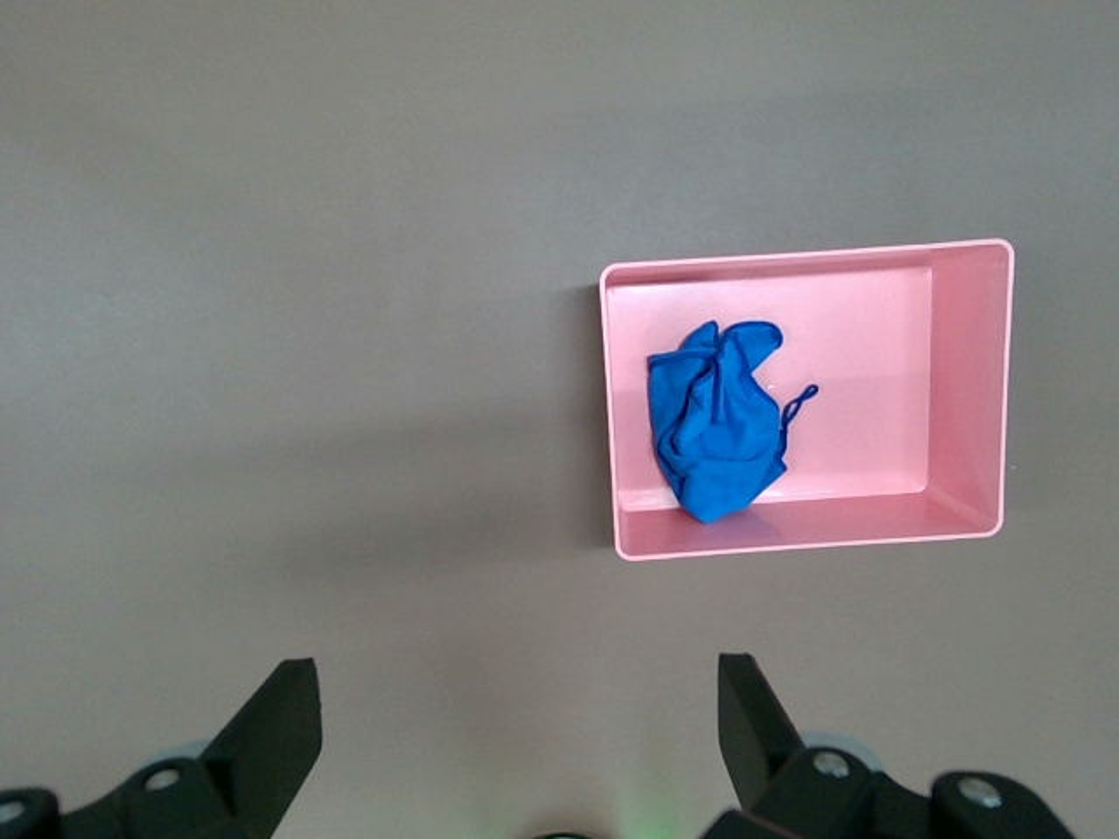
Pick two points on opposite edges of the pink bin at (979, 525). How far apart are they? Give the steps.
Physical span ≈ 32.7 cm
Edges: (608, 413), (1005, 388)
Apparent span = √((1005 − 608)² + (413 − 388)²) = 398 px
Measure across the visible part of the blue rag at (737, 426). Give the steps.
Physical span ≈ 15.3 cm
Edges: (684, 340), (772, 483)
Apparent span = √((772 − 684)² + (483 − 340)²) = 168 px
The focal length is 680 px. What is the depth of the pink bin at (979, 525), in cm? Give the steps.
Distance from the camera = focal length × physical span / apparent span = 680 × 32.7 / 398 = 55.9 cm
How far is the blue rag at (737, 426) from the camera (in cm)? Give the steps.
Distance from the camera = focal length × physical span / apparent span = 680 × 15.3 / 168 = 61.9 cm
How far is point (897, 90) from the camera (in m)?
0.581
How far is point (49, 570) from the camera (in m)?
0.664
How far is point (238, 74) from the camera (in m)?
0.583
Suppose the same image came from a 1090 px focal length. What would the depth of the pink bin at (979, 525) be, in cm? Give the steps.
Distance from the camera = focal length × physical span / apparent span = 1090 × 32.7 / 398 = 89.6 cm
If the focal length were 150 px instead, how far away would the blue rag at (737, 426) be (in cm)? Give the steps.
Distance from the camera = focal length × physical span / apparent span = 150 × 15.3 / 168 = 13.7 cm
